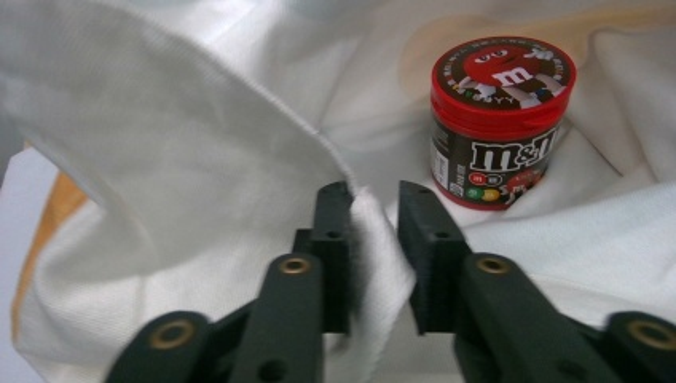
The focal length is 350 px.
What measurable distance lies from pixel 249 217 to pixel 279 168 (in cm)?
3.4

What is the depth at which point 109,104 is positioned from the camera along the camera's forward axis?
0.12 meters

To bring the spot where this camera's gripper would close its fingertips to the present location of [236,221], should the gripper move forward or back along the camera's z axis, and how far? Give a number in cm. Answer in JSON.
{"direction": "forward", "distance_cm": 4.3}

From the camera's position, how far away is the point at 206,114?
0.381 feet

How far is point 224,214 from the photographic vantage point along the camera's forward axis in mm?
156

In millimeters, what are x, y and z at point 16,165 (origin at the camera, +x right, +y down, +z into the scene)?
(-321, -26, 343)

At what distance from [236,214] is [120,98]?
0.06m

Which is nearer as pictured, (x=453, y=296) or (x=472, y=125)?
(x=453, y=296)

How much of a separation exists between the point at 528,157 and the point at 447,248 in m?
0.12

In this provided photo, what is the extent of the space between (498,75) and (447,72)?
0.02 meters

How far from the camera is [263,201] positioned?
14.7 centimetres

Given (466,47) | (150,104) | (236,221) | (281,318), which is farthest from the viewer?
(466,47)

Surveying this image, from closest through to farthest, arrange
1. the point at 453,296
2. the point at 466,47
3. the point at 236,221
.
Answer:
the point at 453,296 < the point at 236,221 < the point at 466,47

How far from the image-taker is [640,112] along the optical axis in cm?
17.6

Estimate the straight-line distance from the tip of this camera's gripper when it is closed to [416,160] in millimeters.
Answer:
134

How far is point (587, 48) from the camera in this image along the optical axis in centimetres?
20.1

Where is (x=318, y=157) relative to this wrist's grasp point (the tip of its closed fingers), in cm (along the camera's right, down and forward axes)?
(-1.7, -1.9, 0.6)

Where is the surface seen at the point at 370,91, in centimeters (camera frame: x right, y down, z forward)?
(2.3, -7.3, 25.3)

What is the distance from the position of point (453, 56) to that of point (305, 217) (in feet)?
0.38

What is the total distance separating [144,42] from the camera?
0.10 meters

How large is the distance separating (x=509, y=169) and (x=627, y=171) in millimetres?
70

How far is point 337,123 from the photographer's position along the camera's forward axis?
0.26 meters

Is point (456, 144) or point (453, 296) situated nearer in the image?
point (453, 296)

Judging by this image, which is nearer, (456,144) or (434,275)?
(434,275)

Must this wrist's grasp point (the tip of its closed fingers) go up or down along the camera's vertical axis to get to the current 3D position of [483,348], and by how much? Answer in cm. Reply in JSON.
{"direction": "down", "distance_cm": 2.1}

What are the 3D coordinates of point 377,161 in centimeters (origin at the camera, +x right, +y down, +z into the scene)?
(2.7, -2.0, 24.2)

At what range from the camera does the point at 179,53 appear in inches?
3.77
